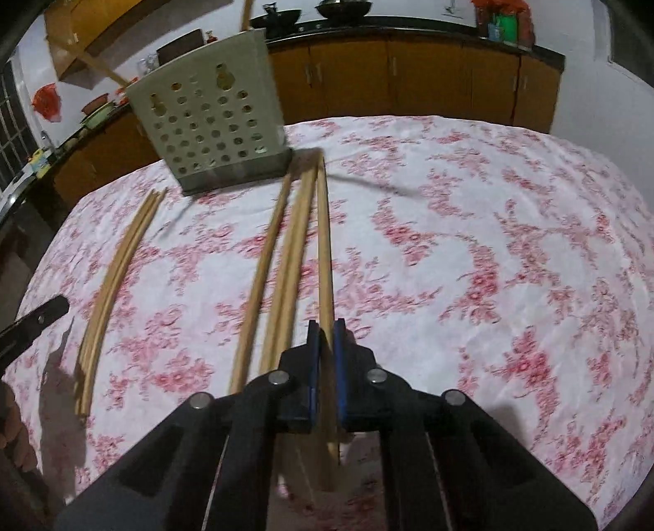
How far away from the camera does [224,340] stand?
0.449 ft

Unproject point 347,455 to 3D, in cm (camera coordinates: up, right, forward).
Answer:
(-8.7, 0.9, 9.2)

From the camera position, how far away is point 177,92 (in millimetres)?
149

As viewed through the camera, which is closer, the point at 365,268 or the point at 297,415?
the point at 297,415

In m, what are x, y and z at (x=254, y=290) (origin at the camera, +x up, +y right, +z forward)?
(-0.016, -0.045, 0.152)

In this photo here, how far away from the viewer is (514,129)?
27.7 cm

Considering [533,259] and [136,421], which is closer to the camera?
[136,421]

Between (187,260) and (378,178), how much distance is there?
0.175 meters

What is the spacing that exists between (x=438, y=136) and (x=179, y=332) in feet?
1.075

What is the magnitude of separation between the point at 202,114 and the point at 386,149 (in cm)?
18.5

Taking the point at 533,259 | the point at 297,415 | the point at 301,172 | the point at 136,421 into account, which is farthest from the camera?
the point at 301,172

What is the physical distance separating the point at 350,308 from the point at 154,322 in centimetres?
13.9

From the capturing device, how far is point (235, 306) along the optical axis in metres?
0.150

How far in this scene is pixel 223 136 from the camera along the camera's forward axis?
196 mm

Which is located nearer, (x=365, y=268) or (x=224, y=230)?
(x=365, y=268)

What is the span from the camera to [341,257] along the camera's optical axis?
162mm

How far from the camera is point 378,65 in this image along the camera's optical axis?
0.962m

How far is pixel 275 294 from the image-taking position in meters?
0.149

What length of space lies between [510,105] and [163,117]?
66.98 inches

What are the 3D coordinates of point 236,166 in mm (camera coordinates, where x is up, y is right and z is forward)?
(97, -88, 224)

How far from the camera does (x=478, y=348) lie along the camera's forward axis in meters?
0.112

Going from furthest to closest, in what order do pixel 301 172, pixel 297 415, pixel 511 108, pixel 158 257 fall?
pixel 511 108, pixel 301 172, pixel 158 257, pixel 297 415

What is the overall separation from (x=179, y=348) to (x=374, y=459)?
12.9cm
